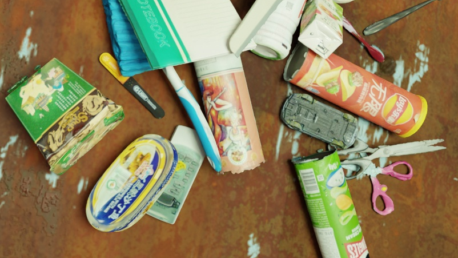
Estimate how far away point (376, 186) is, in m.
0.825
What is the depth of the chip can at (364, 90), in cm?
80.0
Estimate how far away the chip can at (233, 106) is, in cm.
74.8
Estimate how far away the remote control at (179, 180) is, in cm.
74.9
